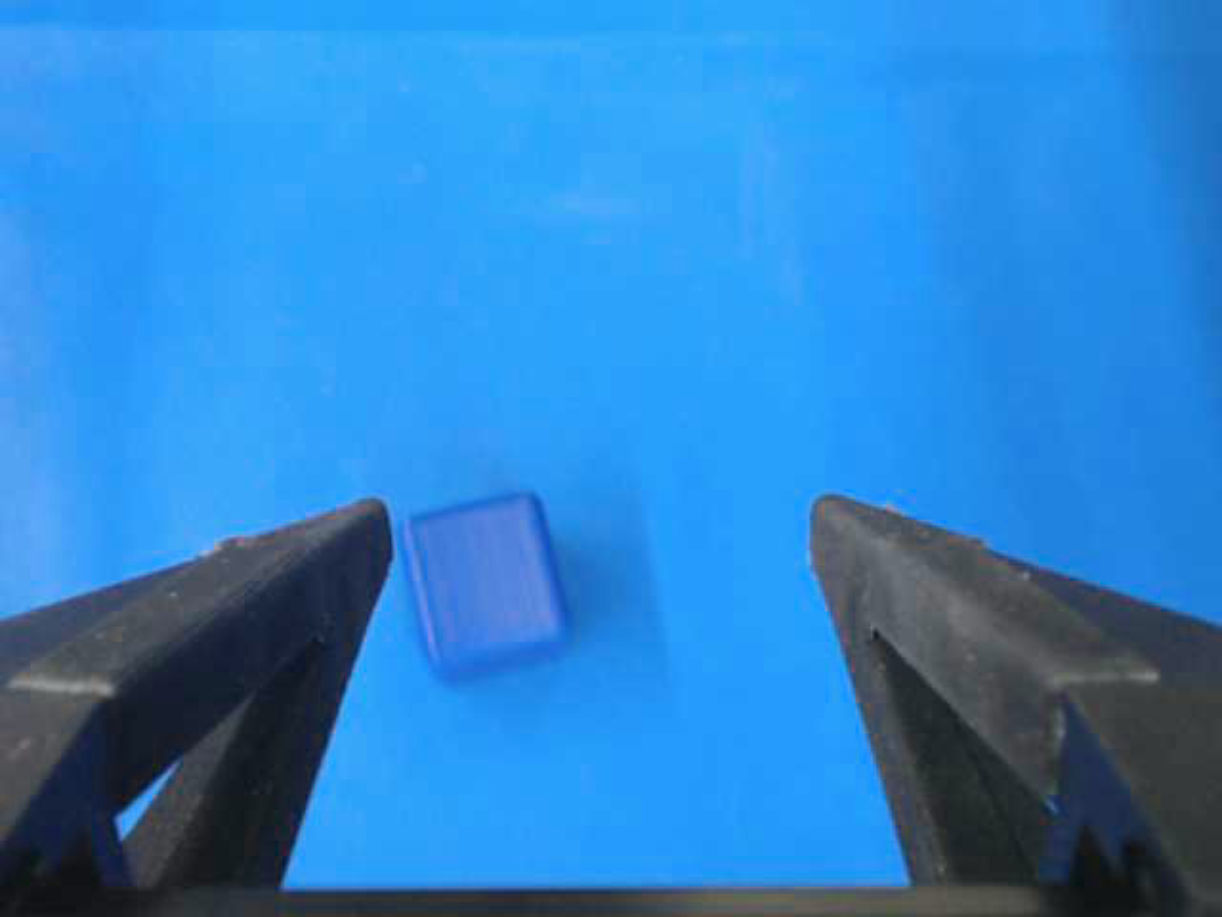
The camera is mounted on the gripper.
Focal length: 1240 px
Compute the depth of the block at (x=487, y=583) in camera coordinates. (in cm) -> 32.3 cm
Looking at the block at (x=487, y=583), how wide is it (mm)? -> 38 mm
